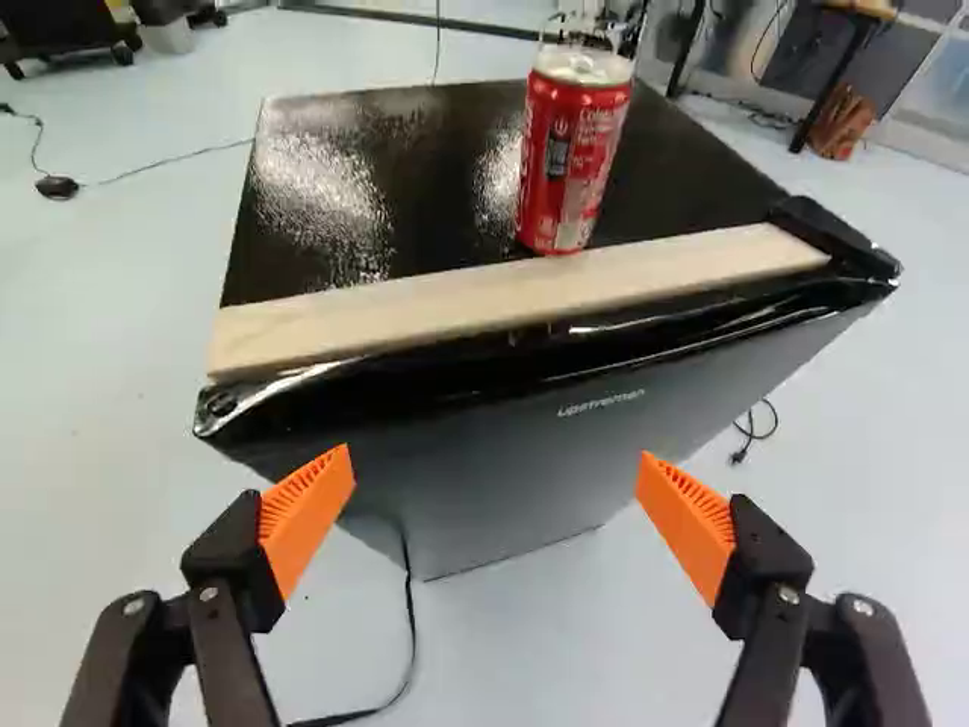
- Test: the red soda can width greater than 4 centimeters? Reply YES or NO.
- YES
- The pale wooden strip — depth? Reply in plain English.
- The pale wooden strip has a depth from the camera of 24.0 centimeters.
